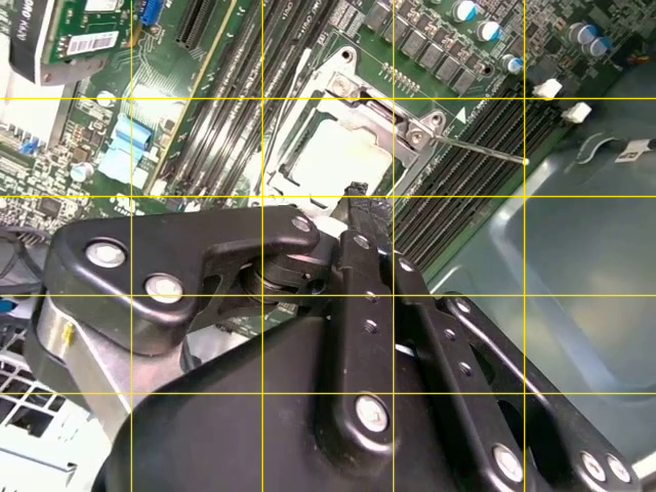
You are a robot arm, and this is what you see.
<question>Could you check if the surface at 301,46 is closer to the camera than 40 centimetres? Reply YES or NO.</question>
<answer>YES</answer>
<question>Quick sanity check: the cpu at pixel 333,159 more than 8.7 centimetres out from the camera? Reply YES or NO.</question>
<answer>YES</answer>
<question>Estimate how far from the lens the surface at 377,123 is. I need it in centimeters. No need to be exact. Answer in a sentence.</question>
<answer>Its depth is about 20 centimetres.</answer>
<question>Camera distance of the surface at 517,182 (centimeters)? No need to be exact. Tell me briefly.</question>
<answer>About 23 centimetres.</answer>
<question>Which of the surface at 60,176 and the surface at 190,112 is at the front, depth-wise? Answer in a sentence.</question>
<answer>The surface at 190,112 sits closer.</answer>
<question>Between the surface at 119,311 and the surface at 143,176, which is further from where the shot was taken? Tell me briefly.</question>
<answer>The surface at 143,176.</answer>
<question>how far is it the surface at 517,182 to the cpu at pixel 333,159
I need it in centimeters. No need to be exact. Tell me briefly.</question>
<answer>10 centimetres or so.</answer>
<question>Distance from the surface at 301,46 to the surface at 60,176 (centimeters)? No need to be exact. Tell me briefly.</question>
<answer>Roughly 15 centimetres.</answer>
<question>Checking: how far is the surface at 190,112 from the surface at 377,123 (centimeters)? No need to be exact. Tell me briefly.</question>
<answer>About 9 centimetres.</answer>
